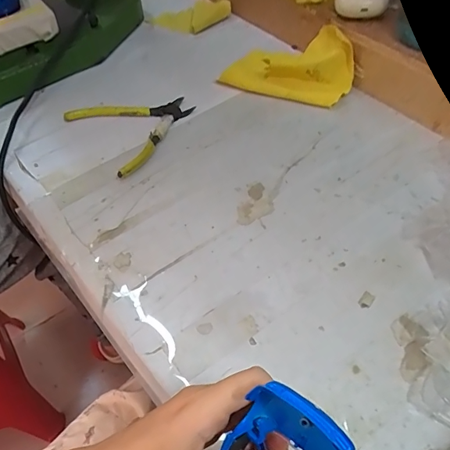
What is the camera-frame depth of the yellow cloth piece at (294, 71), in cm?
54.6
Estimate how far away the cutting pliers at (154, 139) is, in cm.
51.2
